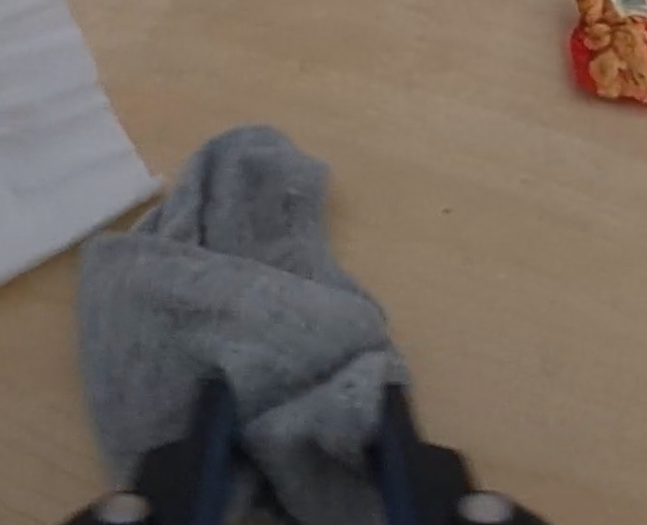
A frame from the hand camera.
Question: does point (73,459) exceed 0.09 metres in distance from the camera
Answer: Yep

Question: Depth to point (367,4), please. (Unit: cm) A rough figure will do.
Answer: 24 centimetres

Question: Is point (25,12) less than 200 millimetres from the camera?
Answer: Yep

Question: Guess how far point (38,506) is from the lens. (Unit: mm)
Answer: 115 millimetres

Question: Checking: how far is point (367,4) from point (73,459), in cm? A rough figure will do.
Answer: 22 centimetres

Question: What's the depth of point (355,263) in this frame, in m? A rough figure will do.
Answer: 0.16 metres

